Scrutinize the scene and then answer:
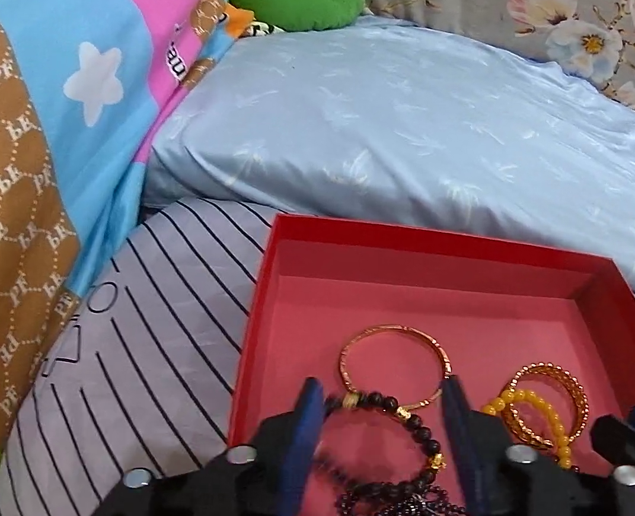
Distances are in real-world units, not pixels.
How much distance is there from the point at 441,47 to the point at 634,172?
510 millimetres

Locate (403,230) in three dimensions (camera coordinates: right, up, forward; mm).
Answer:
(49, 16, 205)

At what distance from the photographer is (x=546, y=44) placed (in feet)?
2.347

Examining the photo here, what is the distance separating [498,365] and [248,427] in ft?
0.486

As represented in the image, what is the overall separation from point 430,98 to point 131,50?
0.345 meters

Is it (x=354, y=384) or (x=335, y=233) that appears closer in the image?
(x=354, y=384)

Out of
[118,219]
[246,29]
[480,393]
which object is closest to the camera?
[480,393]

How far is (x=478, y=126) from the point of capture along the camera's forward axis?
1.215 feet

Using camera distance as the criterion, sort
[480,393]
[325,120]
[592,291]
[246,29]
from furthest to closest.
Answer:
1. [246,29]
2. [325,120]
3. [592,291]
4. [480,393]

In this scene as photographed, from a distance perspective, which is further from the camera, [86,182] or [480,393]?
[86,182]

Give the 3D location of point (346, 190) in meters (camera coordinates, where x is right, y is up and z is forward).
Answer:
(0.021, 0.050, 0.269)

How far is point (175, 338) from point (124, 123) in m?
0.182

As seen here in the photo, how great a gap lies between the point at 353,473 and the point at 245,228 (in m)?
0.183

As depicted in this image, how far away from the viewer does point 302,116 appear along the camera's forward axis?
1.065 feet

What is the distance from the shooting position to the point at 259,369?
17.2 cm

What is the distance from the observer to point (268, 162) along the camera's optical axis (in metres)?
0.277

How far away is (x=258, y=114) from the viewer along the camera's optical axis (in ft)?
1.063

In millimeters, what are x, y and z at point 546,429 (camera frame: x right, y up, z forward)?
(127, -96, 159)

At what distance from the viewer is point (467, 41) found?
757 millimetres

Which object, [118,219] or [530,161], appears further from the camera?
[530,161]

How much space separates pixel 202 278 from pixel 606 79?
44.34 inches

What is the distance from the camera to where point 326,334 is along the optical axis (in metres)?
0.205

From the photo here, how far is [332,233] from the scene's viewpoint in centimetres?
21.0
